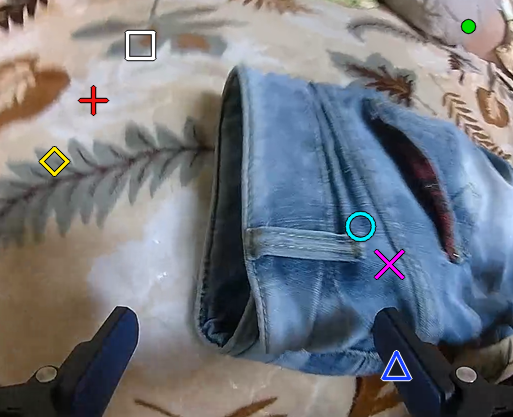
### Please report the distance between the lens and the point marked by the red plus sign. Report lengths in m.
0.202 metres from the camera.

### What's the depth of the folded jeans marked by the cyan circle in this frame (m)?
Somewhere near 0.145 metres.

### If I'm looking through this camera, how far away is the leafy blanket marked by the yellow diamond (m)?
Looks like 0.172 metres.

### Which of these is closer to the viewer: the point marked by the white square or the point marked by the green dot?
The point marked by the white square is closer to the camera.

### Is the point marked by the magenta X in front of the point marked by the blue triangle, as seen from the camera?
No

